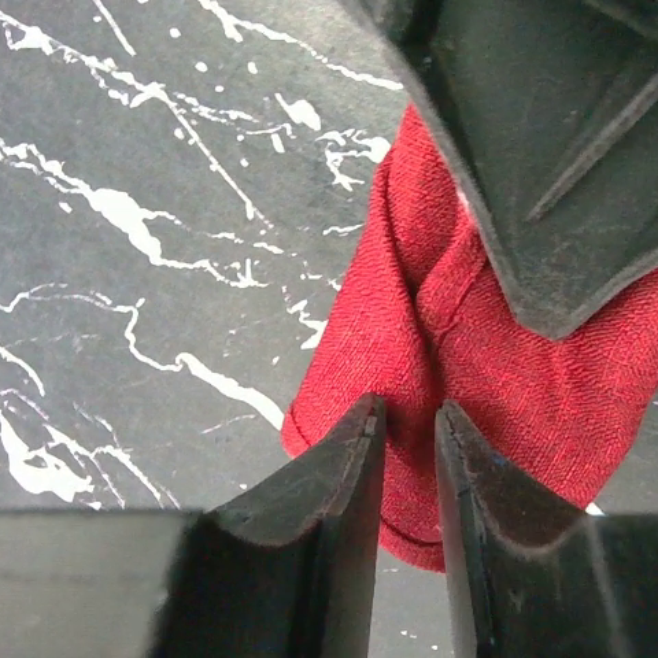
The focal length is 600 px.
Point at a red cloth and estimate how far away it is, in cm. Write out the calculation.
Pixel: (425, 343)
Endpoints: (343, 287), (648, 401)
Size in pixels = √((648 - 343)² + (401 - 287)²) = 326 px
Real size ≈ 7.9 cm
Distance from the camera = focal length · real size / size in pixels = 600 · 7.9 / 326 = 14.5 cm
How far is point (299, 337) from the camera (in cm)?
18.0
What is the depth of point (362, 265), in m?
0.146
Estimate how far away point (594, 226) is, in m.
0.111
